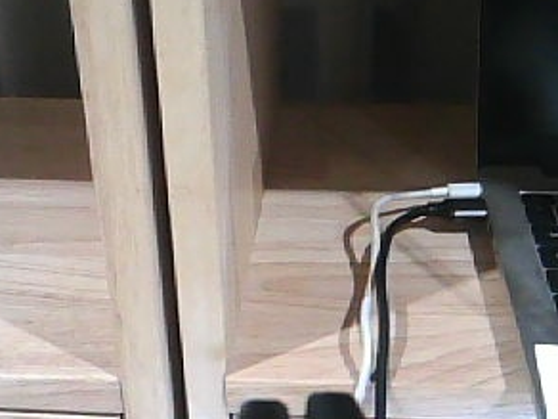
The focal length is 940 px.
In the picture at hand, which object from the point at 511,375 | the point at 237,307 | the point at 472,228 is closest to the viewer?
the point at 511,375

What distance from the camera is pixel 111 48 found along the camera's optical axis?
1.014 feet

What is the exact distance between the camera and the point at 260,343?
1.300 feet

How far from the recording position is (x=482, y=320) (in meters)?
0.41

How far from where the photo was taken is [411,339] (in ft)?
1.30

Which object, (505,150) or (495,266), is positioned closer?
(495,266)

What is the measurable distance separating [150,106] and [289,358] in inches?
4.94

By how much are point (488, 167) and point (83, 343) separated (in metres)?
0.23

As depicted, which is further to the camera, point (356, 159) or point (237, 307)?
point (356, 159)

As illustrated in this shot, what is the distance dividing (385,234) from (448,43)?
27.4 cm

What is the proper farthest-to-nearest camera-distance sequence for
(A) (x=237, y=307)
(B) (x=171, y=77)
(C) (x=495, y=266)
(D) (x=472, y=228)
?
(D) (x=472, y=228) → (C) (x=495, y=266) → (A) (x=237, y=307) → (B) (x=171, y=77)

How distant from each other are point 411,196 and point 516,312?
0.345 feet

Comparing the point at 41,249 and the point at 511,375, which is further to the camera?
the point at 41,249

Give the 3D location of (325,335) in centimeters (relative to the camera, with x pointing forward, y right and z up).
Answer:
(40.0, 2.0, -5.4)

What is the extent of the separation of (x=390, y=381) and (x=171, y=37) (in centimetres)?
16.0

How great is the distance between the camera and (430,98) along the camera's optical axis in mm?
696

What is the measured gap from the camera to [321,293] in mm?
429

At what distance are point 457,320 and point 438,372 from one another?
0.123 feet

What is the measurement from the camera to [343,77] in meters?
0.70

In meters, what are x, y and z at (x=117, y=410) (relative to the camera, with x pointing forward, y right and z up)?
(0.382, -0.065, -0.081)

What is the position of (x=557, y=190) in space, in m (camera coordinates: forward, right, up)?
(0.481, 0.142, 0.010)

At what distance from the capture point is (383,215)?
1.602ft

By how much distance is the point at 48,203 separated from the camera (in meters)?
0.51
